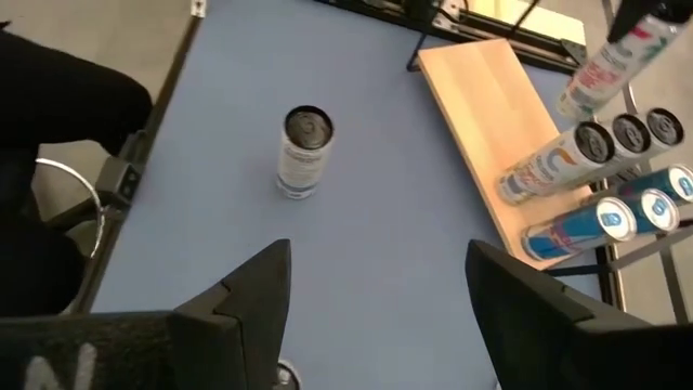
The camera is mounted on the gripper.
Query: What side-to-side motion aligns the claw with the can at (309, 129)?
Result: Left 0.056 m
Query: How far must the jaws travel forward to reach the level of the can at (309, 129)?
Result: 0.277 m
